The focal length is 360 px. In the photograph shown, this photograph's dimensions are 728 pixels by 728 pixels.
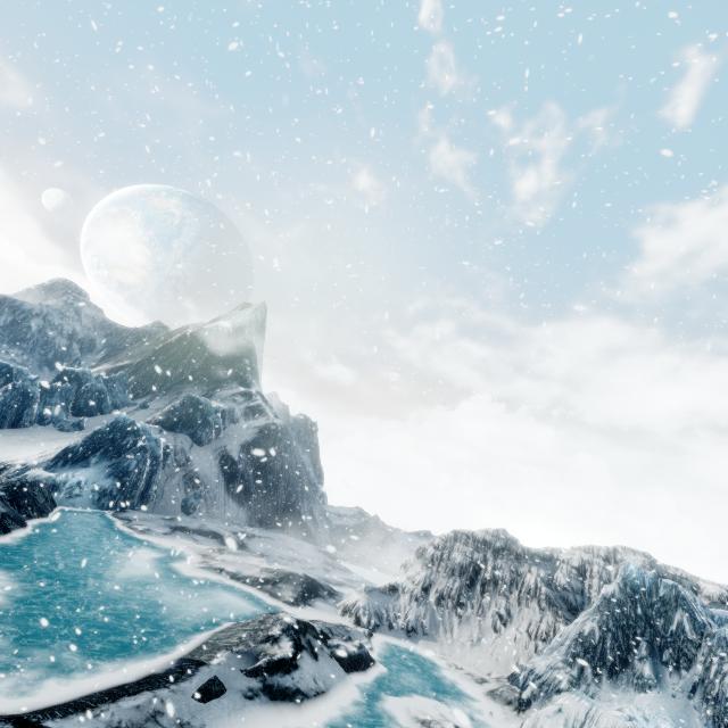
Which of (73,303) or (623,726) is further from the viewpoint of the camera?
(73,303)

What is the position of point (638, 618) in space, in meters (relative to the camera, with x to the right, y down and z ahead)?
(10.13, 9.37, 13.42)

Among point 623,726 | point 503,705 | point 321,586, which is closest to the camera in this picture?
point 623,726

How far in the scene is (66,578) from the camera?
39.3ft

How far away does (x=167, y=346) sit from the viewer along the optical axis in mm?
52094

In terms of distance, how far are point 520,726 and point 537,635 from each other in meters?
6.09

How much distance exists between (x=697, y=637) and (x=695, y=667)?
120 centimetres

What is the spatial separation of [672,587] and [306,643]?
14495 millimetres

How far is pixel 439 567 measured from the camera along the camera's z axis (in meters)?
18.2

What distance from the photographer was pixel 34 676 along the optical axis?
23.1 feet

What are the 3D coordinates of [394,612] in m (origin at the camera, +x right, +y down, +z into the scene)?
(1.31, 10.80, 15.81)

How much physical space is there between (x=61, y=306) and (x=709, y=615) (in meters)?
103

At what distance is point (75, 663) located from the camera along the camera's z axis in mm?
7766

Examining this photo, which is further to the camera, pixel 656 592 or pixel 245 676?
pixel 656 592

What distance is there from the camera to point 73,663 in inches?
305

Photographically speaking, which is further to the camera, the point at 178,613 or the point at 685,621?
the point at 685,621

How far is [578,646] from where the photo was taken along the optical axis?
12641 mm

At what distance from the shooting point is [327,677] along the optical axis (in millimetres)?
9422

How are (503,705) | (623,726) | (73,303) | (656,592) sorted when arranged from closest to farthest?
(623,726), (503,705), (656,592), (73,303)

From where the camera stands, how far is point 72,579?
12.0 meters

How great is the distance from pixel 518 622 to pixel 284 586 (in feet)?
33.5

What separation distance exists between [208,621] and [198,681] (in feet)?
15.4

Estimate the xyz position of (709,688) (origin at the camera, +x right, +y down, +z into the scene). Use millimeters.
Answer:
(10455, 9835, 11023)
